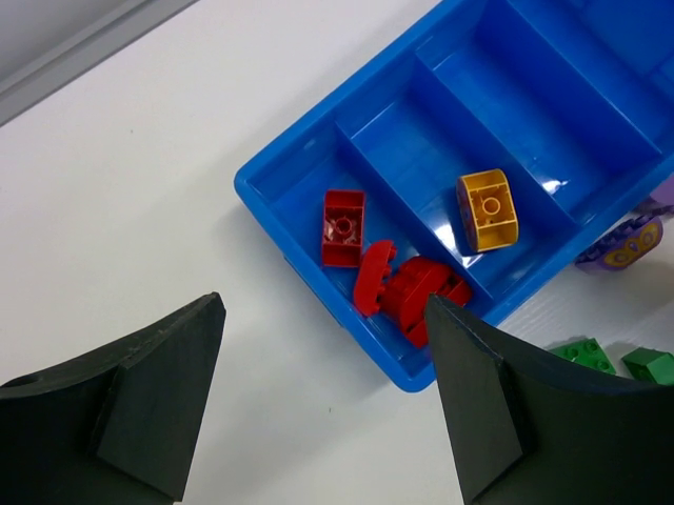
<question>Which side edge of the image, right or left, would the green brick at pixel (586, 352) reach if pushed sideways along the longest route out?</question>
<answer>left</answer>
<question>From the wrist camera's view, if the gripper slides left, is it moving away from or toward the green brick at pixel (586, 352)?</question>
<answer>away from</answer>
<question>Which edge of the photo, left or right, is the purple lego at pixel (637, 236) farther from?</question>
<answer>left</answer>
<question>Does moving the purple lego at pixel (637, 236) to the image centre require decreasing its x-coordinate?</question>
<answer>yes</answer>
